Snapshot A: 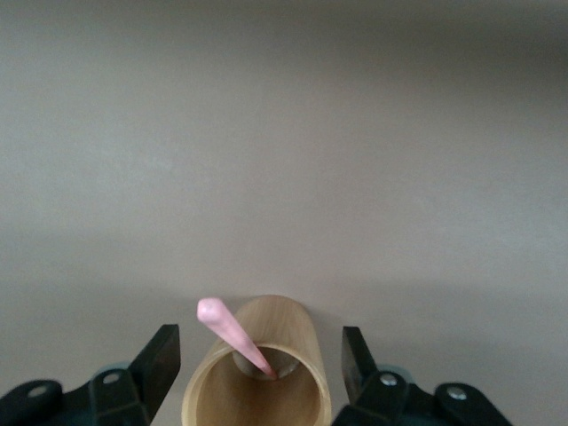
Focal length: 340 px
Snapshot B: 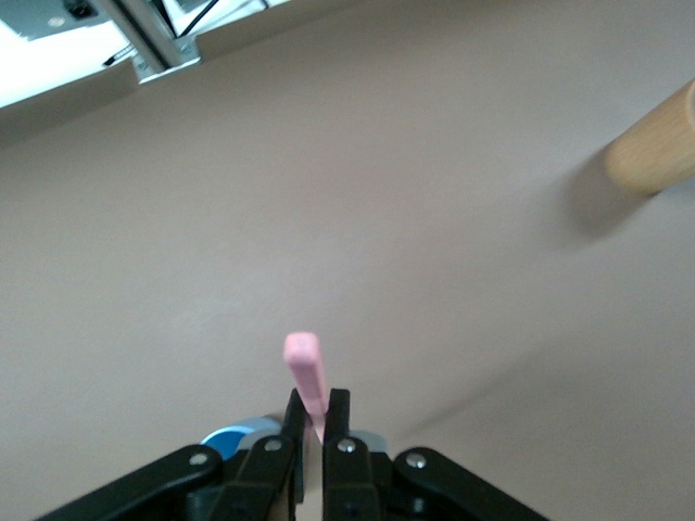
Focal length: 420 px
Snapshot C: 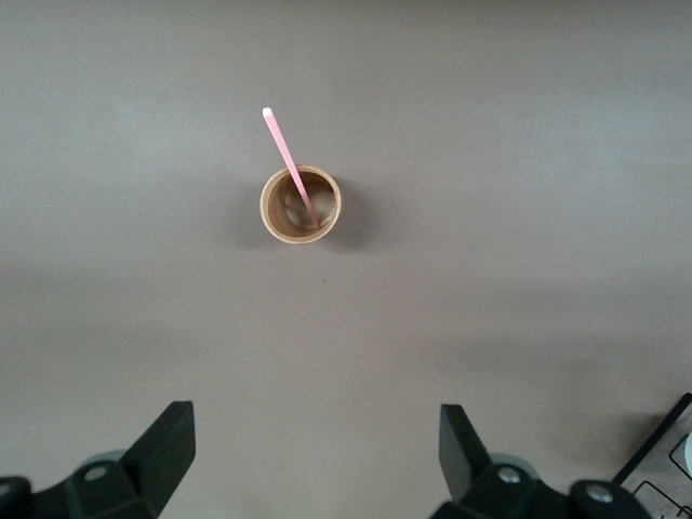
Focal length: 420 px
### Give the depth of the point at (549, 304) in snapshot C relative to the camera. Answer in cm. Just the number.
56.2

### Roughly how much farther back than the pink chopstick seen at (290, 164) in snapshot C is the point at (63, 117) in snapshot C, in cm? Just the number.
13.9

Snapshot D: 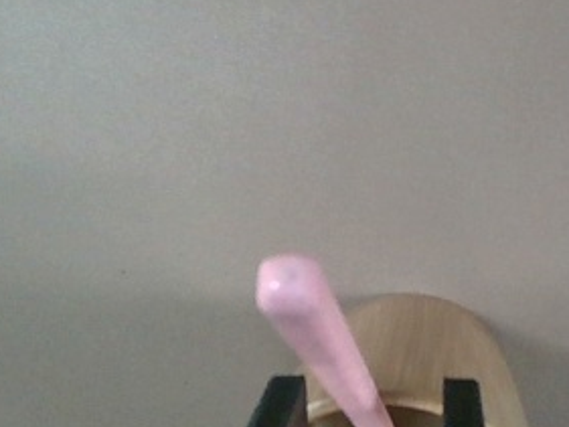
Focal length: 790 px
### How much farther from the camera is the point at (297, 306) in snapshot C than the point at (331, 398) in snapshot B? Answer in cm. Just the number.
42.2

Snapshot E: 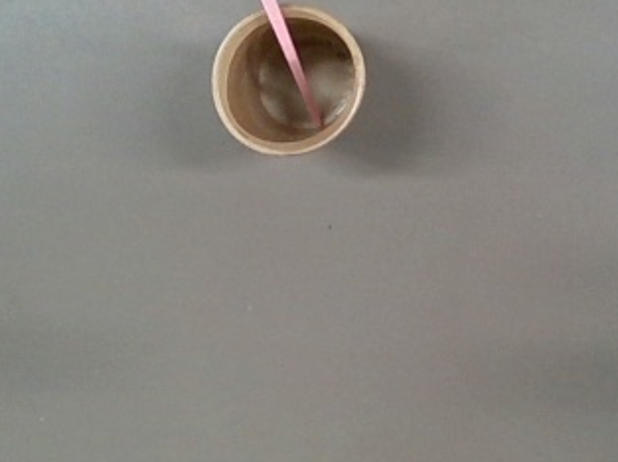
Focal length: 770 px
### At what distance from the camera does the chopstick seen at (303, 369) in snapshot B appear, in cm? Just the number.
10.9

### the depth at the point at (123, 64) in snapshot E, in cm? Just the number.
54.1

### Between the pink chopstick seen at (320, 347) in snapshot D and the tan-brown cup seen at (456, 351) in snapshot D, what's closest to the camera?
pink chopstick

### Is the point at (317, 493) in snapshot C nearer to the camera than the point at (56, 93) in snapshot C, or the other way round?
point at (56, 93) in snapshot C

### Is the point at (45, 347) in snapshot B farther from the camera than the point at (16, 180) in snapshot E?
no

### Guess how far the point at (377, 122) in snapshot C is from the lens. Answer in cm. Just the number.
52.6

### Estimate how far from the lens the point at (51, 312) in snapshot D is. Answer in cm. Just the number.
32.9

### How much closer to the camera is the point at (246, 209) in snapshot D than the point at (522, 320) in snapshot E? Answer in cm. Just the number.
24.2

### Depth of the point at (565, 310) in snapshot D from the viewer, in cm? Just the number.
28.7

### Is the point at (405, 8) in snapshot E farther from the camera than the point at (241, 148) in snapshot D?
yes

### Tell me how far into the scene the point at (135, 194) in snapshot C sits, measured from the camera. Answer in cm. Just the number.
54.8

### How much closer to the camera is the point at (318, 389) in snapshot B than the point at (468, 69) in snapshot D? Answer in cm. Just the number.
16.5

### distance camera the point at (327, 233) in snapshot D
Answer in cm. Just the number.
30.4

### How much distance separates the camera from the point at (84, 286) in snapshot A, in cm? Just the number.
31.6

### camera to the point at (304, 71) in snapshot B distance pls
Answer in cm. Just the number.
52.1

